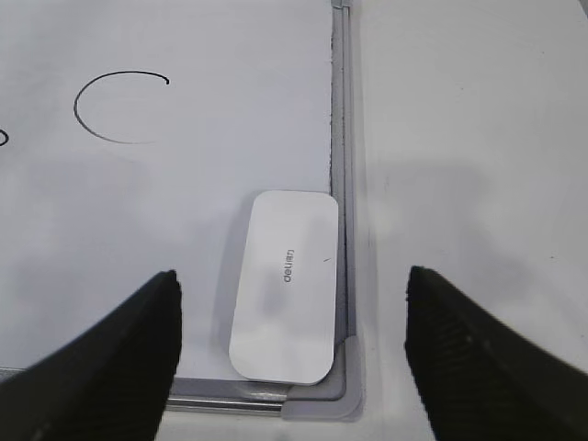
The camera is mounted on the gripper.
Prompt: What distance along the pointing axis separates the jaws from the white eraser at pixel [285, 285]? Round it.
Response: That'd be 13 cm.

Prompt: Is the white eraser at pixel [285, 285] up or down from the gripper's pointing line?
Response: Move down.

